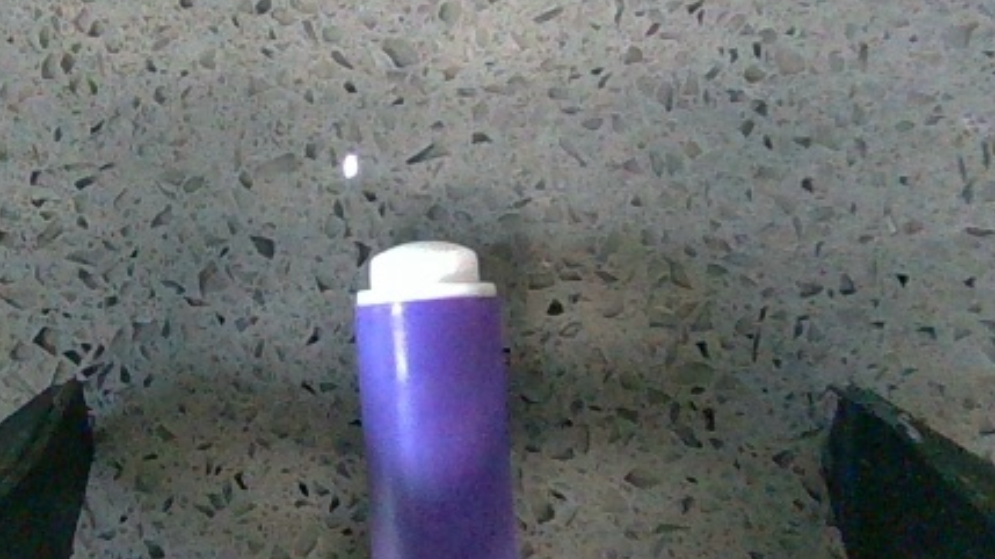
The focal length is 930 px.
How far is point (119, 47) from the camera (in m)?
0.113
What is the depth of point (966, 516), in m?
0.080
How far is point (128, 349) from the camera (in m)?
0.107
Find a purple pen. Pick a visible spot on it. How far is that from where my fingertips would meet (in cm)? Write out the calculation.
Where the fingertips would meet: pixel (445, 424), depth ~ 10.2 cm
Purple pen: pixel (434, 376), depth ~ 9.3 cm
Ahead = object depth - fingertip depth = 9.3 - 10.2 = -0.9 cm
Right of the fingertips ~ -0.2 cm
Down from the fingertips ~ -0.7 cm
Straight-line distance = sqrt(ahead**2 + right**2 + down**2) = sqrt((-0.9)**2 + (-0.2)**2 + (-0.7)**2) = 1.2 cm
